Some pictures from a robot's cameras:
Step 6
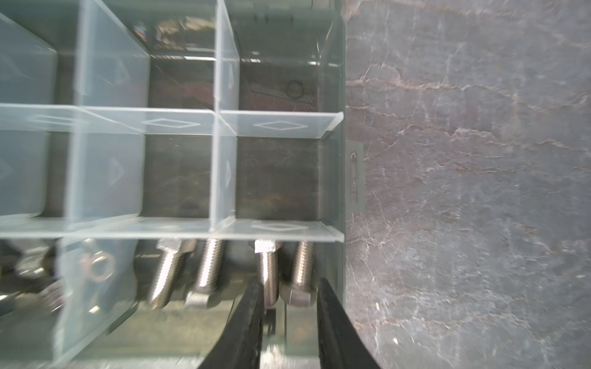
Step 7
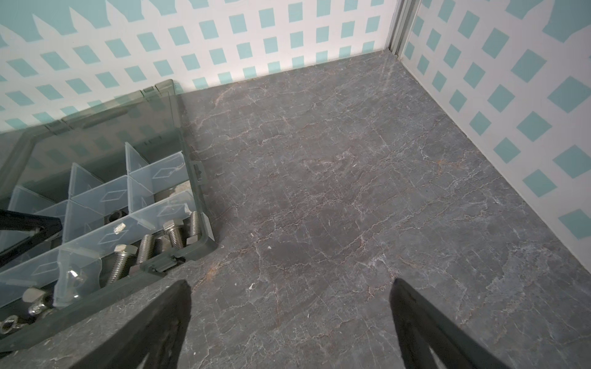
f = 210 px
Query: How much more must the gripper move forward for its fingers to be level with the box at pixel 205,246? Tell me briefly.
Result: Still 121 mm.
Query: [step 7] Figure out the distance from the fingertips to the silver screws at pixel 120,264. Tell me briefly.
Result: The silver screws at pixel 120,264 is 267 mm away.
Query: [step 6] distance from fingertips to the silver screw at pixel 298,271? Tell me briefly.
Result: Close to 59 mm.
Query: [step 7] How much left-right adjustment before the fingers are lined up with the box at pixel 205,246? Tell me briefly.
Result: 97 mm left.
